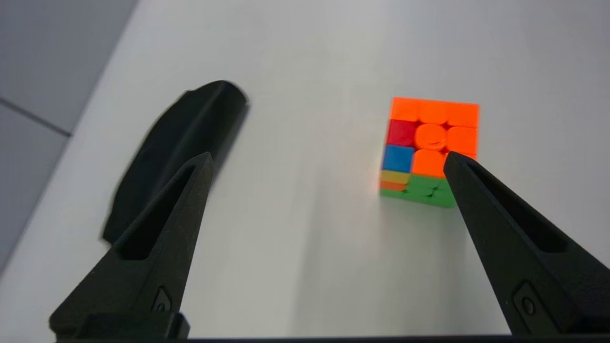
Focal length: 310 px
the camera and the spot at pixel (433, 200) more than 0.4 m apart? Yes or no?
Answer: No
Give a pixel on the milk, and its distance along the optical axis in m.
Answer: The camera can't see the milk from here.
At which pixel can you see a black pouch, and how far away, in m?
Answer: (176, 156), 0.257 m
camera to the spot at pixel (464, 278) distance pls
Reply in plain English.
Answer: It's roughly 0.211 m from the lens.
